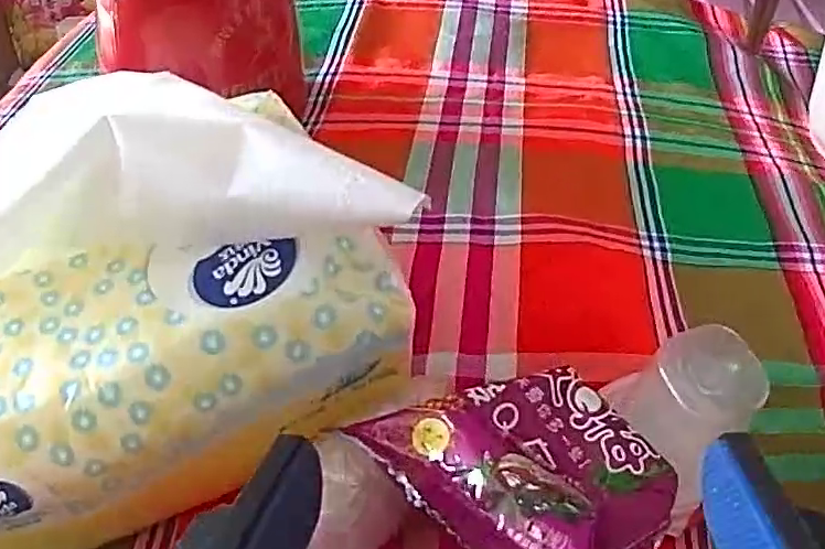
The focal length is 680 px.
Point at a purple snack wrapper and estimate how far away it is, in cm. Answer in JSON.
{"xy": [552, 411], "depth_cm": 14.7}
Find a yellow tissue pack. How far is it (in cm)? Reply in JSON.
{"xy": [55, 406], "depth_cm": 10.8}
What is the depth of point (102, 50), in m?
0.204
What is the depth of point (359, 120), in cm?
27.0
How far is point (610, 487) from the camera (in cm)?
14.0
